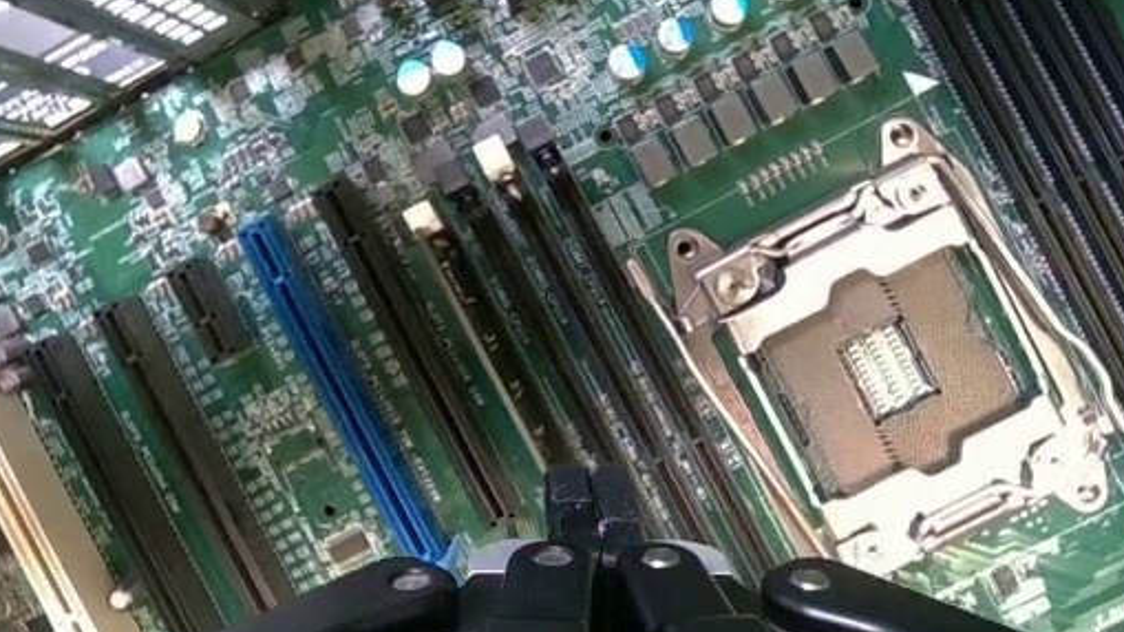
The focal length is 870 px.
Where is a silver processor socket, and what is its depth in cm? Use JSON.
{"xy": [897, 378], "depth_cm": 20.3}
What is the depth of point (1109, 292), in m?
0.20
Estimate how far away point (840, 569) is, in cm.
10.8
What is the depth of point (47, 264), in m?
0.22
